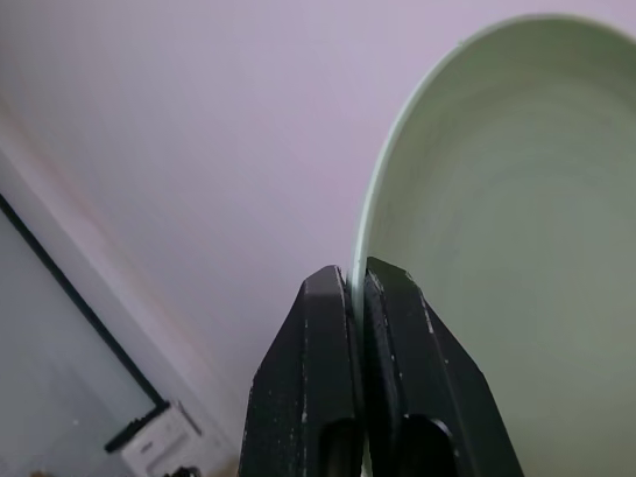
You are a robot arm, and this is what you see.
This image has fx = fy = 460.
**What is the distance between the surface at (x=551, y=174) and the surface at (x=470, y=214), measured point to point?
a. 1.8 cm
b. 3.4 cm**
b

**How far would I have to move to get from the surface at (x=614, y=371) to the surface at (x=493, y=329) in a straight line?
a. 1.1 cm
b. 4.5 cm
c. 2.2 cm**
b

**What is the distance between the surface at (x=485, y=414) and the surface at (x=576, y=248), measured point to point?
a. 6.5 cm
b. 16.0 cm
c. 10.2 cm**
c

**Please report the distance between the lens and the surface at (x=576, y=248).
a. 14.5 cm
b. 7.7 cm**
a

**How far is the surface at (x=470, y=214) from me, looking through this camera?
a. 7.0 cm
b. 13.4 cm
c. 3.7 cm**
b

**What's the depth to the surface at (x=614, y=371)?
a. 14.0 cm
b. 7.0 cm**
a

